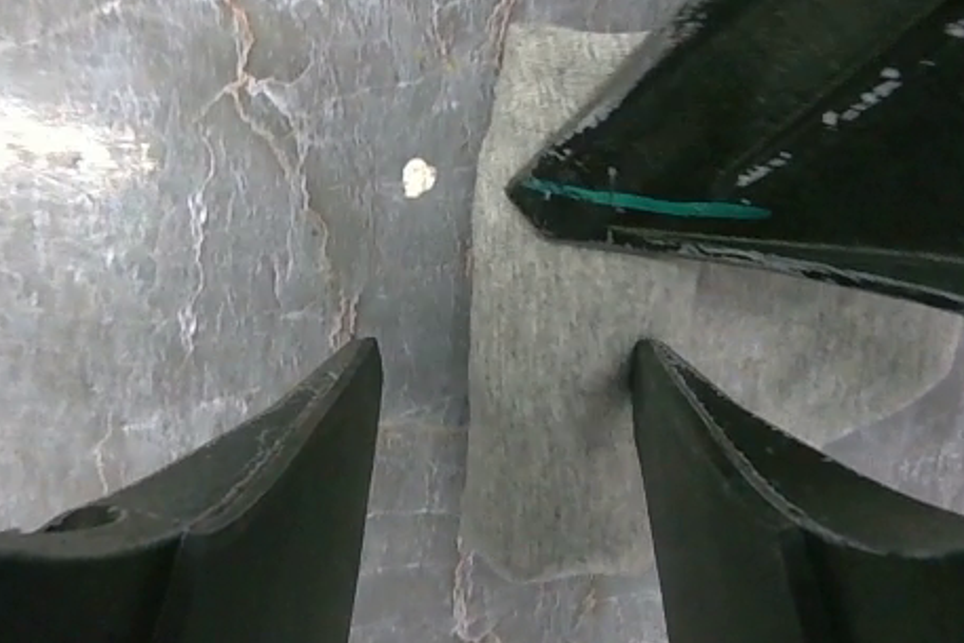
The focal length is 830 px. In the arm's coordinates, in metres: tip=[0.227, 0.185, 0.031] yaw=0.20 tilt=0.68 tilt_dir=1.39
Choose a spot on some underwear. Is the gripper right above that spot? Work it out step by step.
Underwear: pixel (551, 393)
Going straight down, the gripper lands at: (477, 327)
Gap right in the picture: about 0.015 m
Gap up in the picture: about -0.015 m
Picture right, in the arm's axes = (cos(yaw), sin(yaw)) = (cos(0.20), sin(0.20)) = (0.980, 0.199)
Picture up, in the arm's axes = (-sin(yaw), cos(yaw)) = (-0.199, 0.980)
Move = gap right * picture right + gap up * picture up = 0.015 * (0.980, 0.199) + (-0.015) * (-0.199, 0.980) = (0.018, -0.012) m
Goal = tip + move = (0.227, 0.185) + (0.018, -0.012) = (0.245, 0.173) m
Distance to move = sqrt(0.018^2 + (-0.012)^2) = 0.022 m
Lined up (within 0.02 m)? 0.022 >= 0.02, so no
